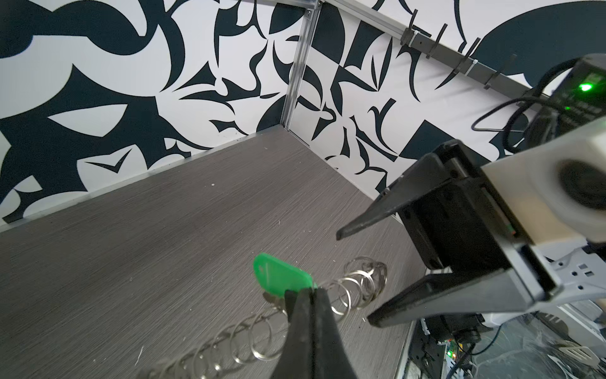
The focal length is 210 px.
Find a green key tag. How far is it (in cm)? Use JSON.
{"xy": [281, 277], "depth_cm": 11.0}
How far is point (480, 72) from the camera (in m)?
0.499
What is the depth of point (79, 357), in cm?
31.6
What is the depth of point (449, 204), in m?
0.143
